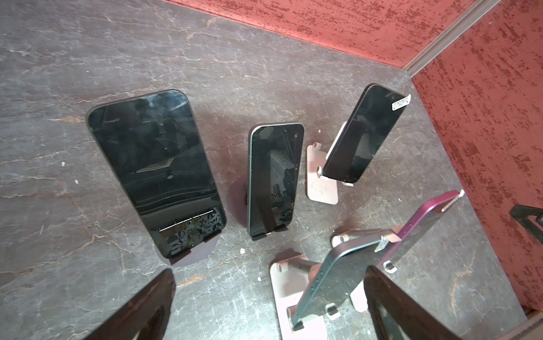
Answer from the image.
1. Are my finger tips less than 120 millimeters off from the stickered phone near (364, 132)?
No.
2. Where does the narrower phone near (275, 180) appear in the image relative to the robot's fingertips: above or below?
Above.
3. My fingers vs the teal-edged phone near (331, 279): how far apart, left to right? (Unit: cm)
Right by 5.5 centimeters.
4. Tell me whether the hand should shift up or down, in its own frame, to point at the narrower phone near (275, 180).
Down.
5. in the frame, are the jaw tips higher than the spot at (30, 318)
Yes.
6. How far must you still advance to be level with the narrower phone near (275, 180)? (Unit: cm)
14.3 centimeters.
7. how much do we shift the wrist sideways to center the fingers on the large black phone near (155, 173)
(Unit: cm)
Left by 9.8 centimeters.
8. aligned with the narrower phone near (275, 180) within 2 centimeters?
No.
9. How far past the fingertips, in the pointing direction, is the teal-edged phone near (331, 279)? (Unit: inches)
1.8 inches.
